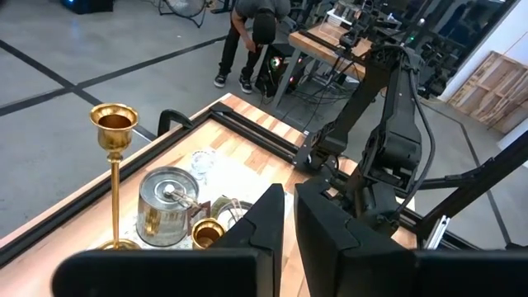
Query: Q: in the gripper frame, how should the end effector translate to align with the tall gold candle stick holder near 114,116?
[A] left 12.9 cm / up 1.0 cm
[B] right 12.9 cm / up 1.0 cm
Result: A
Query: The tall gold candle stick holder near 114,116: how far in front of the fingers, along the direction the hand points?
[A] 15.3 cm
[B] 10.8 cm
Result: B
